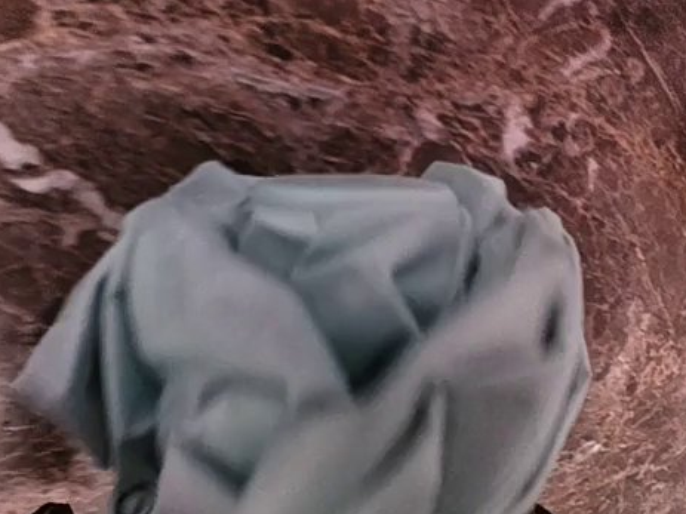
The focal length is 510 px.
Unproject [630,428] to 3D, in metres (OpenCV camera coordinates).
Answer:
(0.115, 0.065, 0.172)

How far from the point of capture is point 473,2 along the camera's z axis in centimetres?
10.5

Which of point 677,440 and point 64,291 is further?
point 677,440

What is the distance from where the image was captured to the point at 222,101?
0.298 ft

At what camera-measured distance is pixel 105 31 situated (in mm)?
79

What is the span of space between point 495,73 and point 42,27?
97mm

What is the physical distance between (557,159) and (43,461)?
14.5 cm

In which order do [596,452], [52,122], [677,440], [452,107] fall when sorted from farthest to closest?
[677,440] > [596,452] > [452,107] > [52,122]

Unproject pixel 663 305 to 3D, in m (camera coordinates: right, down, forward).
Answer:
(0.117, 0.016, 0.159)

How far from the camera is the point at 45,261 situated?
85 millimetres

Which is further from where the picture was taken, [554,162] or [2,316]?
[554,162]

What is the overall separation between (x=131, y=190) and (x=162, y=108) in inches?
0.64

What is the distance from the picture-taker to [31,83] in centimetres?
7.6

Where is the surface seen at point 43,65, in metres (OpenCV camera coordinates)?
(-0.053, -0.036, 0.077)

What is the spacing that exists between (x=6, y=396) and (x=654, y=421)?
22.5 cm

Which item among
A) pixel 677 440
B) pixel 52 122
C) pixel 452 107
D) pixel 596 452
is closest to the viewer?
pixel 52 122

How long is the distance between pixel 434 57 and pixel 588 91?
0.050 metres

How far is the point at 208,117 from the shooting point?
91mm

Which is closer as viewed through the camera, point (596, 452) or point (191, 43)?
point (191, 43)

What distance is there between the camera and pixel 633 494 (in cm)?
19.2

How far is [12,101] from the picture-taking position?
0.076 meters

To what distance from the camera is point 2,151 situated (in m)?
0.077

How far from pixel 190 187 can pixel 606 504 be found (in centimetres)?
21.0
